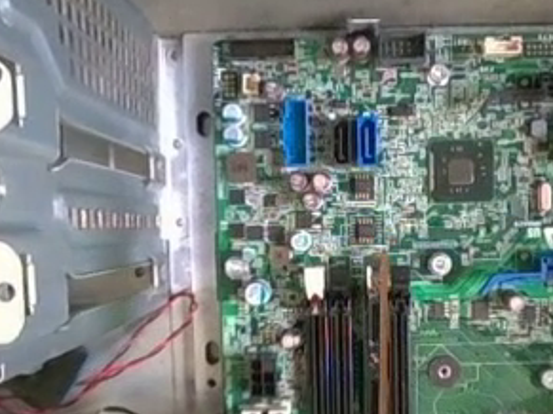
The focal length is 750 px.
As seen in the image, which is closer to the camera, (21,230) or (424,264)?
(21,230)

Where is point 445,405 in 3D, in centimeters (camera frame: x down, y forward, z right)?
(7.2, 26.4, 6.2)

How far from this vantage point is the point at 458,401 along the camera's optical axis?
0.264m

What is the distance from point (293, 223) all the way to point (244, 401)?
6.7 centimetres

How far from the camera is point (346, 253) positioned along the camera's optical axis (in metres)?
0.268

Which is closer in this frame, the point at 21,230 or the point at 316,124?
the point at 21,230

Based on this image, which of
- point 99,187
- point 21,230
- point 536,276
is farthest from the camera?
point 536,276

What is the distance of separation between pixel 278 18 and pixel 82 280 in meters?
0.118

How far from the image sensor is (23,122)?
0.143m

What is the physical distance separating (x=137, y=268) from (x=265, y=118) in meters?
0.072

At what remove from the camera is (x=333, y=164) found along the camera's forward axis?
0.874 ft

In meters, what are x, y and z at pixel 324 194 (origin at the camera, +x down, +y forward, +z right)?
(-0.004, 0.268, 0.017)

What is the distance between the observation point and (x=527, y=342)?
0.862 ft

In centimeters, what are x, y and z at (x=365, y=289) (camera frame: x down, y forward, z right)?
(3.0, 26.5, 3.2)

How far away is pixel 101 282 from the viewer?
0.202 m

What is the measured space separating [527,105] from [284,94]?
8.5 cm

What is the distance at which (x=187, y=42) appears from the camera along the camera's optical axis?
0.282m

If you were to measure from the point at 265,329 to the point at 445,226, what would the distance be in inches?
2.93

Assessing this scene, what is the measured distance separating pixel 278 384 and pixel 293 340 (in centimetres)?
1.7

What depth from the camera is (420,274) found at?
10.48 inches

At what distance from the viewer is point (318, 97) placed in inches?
10.61

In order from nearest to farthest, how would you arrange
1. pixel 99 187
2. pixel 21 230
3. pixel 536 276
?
1. pixel 21 230
2. pixel 99 187
3. pixel 536 276

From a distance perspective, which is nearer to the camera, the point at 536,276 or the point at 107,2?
the point at 107,2
